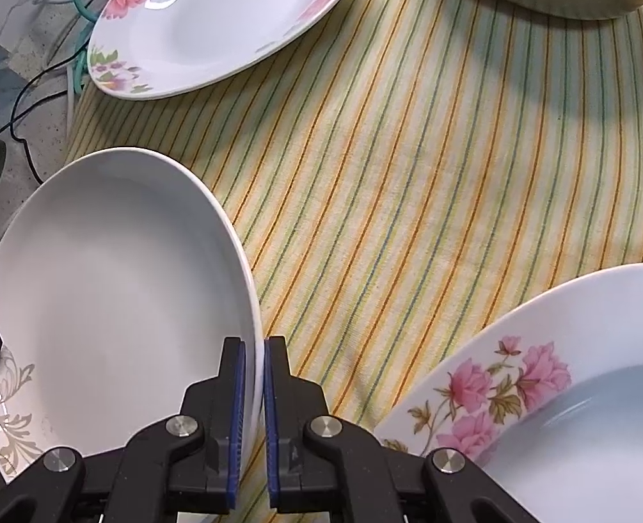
**Please tell me the depth of the point at (366, 276) as seen from the camera. Measure in centimetres. Tell me briefly.**
About 15.6cm from the camera.

**distance from the cloth seen at (443, 160) to the floral plate seen at (232, 0) (centimetres)? Tell me briefly.**
It's about 17.6cm.

**Which of these two is further from the camera: the cloth seen at (443, 160), the floral plate seen at (232, 0)? Tell me briefly.**
The floral plate, I'd say.

**Is the point at (143, 468) less than 4cm away from where the picture was taken? (yes/no)**
no

**If you measured straight from the point at (520, 227) to the point at (82, 276) with a ruler, what would you get (centimetres)? Tell me briefly.**
They're about 21.1cm apart.

**Can you tell how far the point at (82, 276) is from the camera (centimetres)? Tell me briefly.**
Roughly 18.1cm from the viewpoint.

